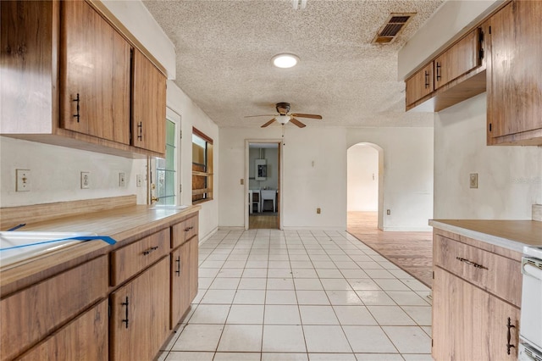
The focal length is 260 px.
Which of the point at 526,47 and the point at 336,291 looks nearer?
the point at 526,47

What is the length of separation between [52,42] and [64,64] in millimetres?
90

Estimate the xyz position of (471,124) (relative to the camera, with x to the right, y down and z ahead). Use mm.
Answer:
(1633, -459, 2082)

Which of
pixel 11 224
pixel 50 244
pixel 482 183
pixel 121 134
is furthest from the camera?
pixel 482 183

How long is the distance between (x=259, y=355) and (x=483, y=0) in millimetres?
2525

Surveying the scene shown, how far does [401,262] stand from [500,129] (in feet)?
8.25

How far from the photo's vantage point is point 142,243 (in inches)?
52.3

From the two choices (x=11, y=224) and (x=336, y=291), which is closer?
(x=11, y=224)

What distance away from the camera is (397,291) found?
2551mm

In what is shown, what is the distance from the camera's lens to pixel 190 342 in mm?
1742

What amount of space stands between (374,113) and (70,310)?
4.77 m

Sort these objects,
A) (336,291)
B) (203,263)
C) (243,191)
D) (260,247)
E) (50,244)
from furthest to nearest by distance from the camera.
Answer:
1. (243,191)
2. (260,247)
3. (203,263)
4. (336,291)
5. (50,244)

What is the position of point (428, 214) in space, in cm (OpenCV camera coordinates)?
(350, 76, 566)

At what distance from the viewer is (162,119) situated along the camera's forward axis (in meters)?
2.22

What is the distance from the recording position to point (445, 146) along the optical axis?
236cm

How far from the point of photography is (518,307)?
3.27ft

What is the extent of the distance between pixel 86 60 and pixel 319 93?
2848 mm

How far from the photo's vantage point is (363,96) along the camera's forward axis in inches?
144

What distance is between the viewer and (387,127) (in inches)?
222

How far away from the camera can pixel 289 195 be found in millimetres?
5676

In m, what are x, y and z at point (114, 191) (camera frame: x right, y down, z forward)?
(-1.23, 0.09, 2.01)

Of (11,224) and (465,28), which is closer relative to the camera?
(11,224)

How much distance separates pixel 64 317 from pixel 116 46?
148 centimetres
